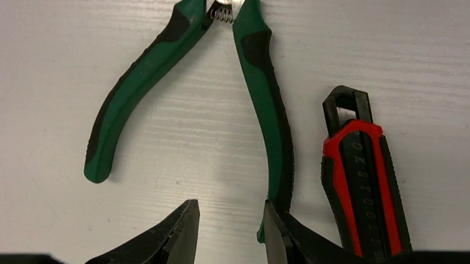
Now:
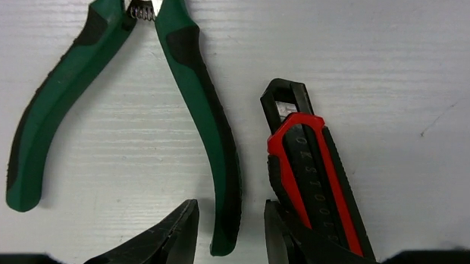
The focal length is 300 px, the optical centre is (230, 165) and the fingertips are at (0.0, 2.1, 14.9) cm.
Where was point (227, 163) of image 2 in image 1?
[283, 160]
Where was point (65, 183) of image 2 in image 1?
[133, 162]
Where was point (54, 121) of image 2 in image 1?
[130, 107]
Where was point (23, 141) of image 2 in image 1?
[104, 122]
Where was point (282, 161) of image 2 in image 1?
[336, 164]
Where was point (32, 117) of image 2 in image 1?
[114, 103]
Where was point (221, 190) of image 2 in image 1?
[275, 184]
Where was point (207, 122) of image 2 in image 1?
[269, 120]
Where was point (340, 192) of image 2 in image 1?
[389, 198]
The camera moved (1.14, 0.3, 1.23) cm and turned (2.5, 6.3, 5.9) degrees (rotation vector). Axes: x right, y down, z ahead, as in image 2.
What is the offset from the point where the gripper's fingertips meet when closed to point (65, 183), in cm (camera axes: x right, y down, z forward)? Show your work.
Match in image 1: (133, 162)
Lens distortion: small
With the camera's turn undone = (133, 162) rotated by (-2.5, -6.3, -5.9) degrees = (96, 187)
Disparity in x = 96 - 65 = 31 px
Pixels from centre = 96 - 230 = -134 px
Depth = (focal length * move right - pixels from centre * move ahead) / disparity = (300 * 1.14 - (-134) * 1.23) / 31 = (342 - (-164.82)) / 31 = 506.82 / 31 = 16.3 cm
Right of the camera = (x - centre x) * depth / focal length = (65 - 230) * 16.3 / 300 = -9.0 cm
Down from the camera = (y - centre y) * depth / focal length = (183 - 165) * 16.3 / 300 = 1.0 cm
Offset = (right, down, depth) - fingertips = (-9.0, 1.0, 16.3) - (0.0, 2.1, 14.9) = (-9.0, -1.1, 1.4) cm
Between the fingers? no
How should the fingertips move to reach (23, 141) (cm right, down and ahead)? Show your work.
Match in image 1: (104, 122)
Lens distortion: small
With the camera's turn undone = (104, 122) rotated by (-2.5, -6.3, -5.9) degrees = (61, 149)
Disparity in x = 61 - 23 = 38 px
Pixels from centre = 61 - 230 = -169 px
Depth = (focal length * move right - pixels from centre * move ahead) / disparity = (300 * 1.14 - (-169) * 1.23) / 38 = (342 - (-207.87)) / 38 = 549.87 / 38 = 14.5 cm
Right of the camera = (x - centre x) * depth / focal length = (23 - 230) * 14.5 / 300 = -10.0 cm
Down from the camera = (y - centre y) * depth / focal length = (141 - 165) * 14.5 / 300 = -1.2 cm
Offset = (right, down, depth) - fingertips = (-10.0, -1.2, 14.5) - (0.0, 2.1, 14.9) = (-10.0, -3.3, -0.4) cm
Between the fingers? no
